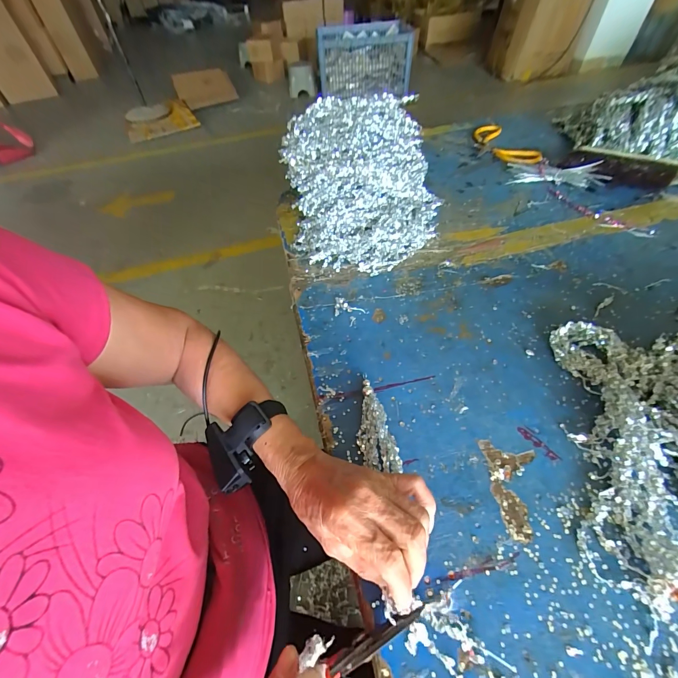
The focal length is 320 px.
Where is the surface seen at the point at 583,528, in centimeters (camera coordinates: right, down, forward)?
(20.5, 15.9, 27.1)

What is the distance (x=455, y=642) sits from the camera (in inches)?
9.20

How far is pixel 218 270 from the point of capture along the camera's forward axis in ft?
5.244

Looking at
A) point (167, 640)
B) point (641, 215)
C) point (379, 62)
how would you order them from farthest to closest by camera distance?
point (379, 62) → point (641, 215) → point (167, 640)

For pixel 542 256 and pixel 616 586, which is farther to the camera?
pixel 542 256

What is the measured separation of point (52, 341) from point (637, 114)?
3.004ft

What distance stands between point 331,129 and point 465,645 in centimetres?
57.3

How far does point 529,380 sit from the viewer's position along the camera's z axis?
0.361m

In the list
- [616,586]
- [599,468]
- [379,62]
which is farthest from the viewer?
[379,62]

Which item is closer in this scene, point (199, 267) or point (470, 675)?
point (470, 675)

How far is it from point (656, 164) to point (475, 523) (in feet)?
2.179

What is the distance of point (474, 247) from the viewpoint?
1.659ft

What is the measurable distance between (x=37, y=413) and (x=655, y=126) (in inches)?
36.43

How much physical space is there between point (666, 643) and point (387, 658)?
0.197 meters

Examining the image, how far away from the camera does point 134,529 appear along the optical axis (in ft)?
0.609

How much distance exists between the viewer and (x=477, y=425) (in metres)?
0.334

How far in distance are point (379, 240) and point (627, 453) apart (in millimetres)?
365

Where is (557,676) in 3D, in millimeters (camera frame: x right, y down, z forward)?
(150, 232, 221)

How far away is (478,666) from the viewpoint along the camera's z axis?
0.226 meters

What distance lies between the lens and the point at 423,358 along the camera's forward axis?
387mm

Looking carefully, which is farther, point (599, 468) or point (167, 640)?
point (599, 468)

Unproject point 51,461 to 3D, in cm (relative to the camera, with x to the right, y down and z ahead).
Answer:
(-14.4, 6.1, 16.2)

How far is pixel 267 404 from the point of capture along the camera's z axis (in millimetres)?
331
